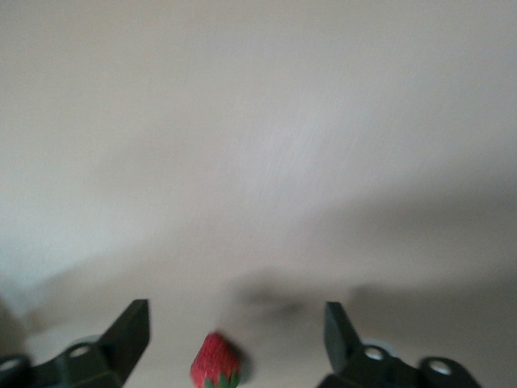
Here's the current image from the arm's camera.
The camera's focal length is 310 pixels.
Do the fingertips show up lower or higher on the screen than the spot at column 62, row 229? lower
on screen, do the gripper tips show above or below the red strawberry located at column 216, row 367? above
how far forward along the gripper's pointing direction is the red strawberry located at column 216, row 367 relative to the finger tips 37 millimeters
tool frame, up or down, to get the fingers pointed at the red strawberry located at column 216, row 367 down
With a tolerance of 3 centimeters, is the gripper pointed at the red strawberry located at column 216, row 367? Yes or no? no
